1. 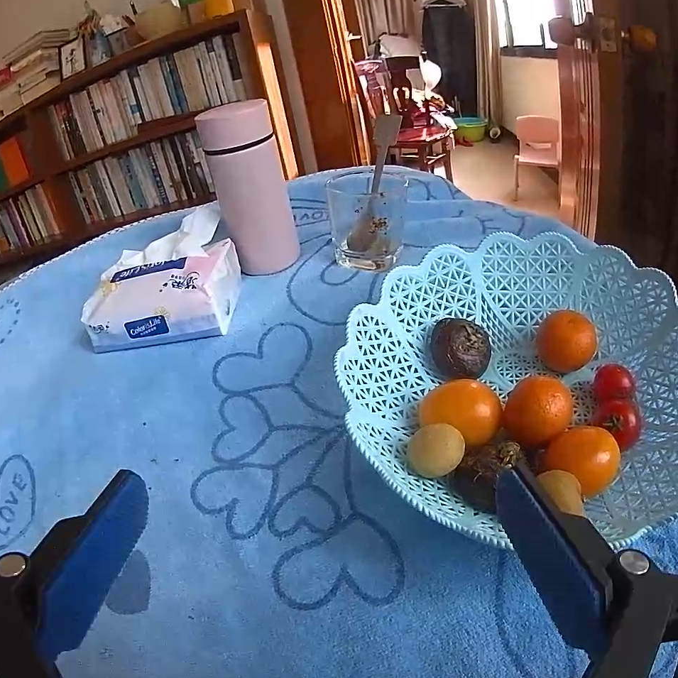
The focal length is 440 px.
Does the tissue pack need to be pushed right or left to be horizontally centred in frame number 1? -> right
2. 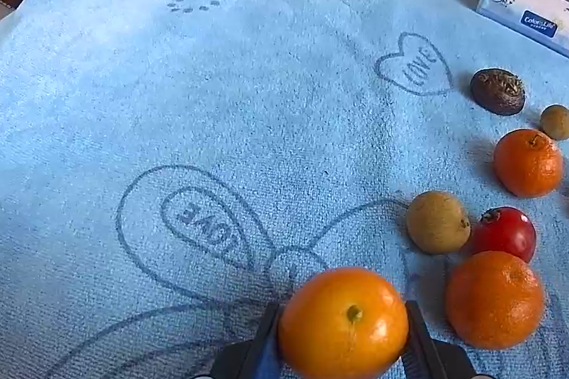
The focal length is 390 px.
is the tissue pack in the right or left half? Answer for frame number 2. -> right
